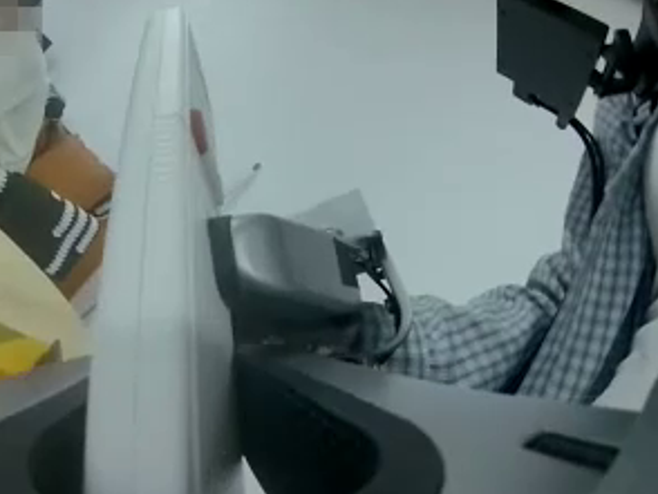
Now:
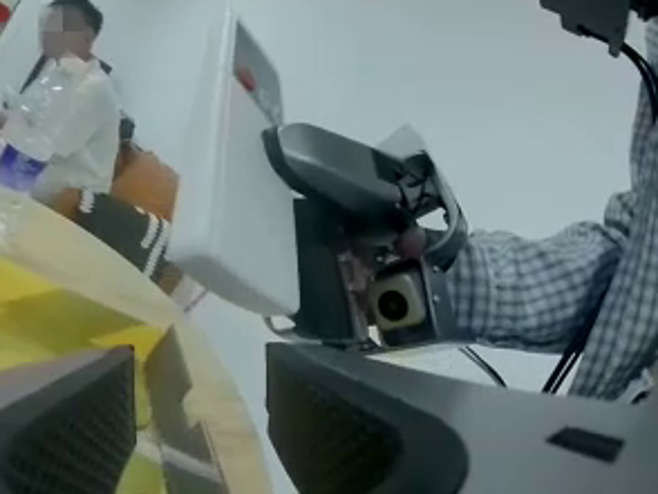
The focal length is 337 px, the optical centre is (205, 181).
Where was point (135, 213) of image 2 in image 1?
[50, 198]
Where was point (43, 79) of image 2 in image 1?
out of view
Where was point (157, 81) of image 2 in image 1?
[97, 65]
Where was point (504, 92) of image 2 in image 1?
[438, 132]
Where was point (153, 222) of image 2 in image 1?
[68, 210]
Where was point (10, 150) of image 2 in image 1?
out of view
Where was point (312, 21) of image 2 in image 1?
[263, 31]
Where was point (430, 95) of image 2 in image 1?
[366, 123]
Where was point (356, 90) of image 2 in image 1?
[295, 107]
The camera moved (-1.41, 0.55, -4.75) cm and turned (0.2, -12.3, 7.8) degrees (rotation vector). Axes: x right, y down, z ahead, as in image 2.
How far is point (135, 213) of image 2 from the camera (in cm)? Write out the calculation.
In image 1: (50, 198)
Lens distortion: too large to triangulate
Depth ~ 129.7 cm
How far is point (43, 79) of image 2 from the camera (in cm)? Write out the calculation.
In image 1: out of view, so can't triangulate
Depth ~ 33.9 cm
